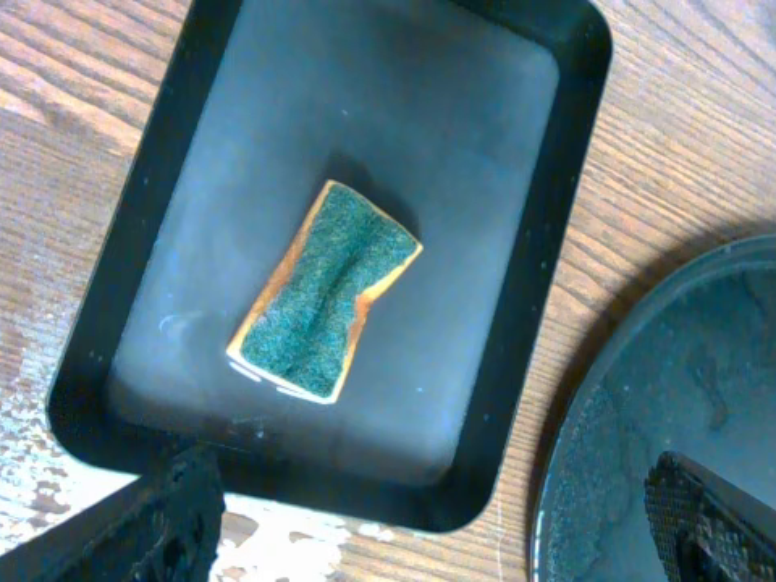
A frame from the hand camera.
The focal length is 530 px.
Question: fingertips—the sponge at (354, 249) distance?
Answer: 15.6 cm from the fingertips.

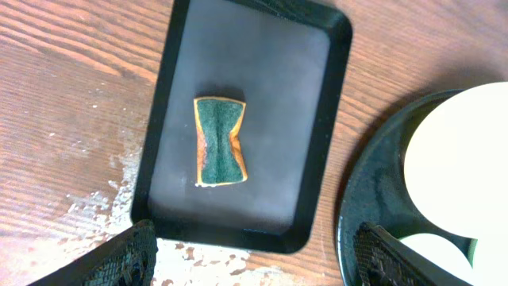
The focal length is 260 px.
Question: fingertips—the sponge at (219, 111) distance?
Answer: 18.7 cm from the fingertips.

